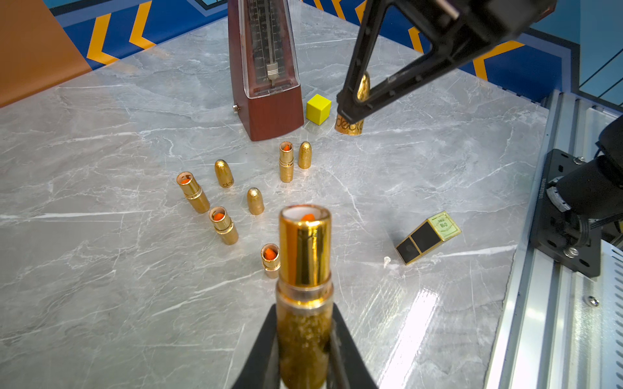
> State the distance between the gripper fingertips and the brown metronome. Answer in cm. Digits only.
27.4
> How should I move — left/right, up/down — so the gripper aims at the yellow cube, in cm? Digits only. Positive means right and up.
[2.2, 3.9]
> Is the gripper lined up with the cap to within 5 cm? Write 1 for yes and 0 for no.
0
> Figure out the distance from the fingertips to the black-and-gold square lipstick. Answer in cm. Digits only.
16.7
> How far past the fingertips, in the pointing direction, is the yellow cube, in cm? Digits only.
29.9
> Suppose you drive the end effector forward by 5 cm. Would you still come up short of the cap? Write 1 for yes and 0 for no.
1
